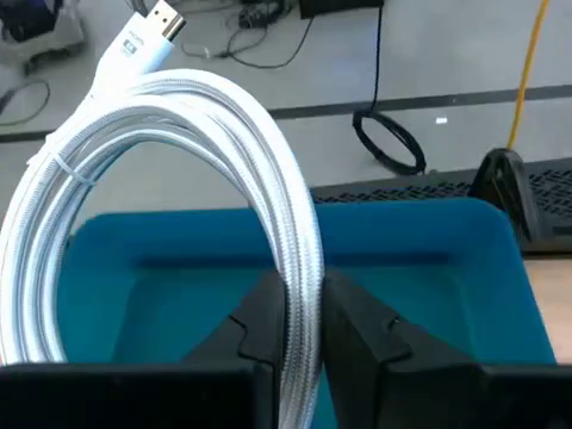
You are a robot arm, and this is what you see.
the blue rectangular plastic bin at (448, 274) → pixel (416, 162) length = 103.9 cm
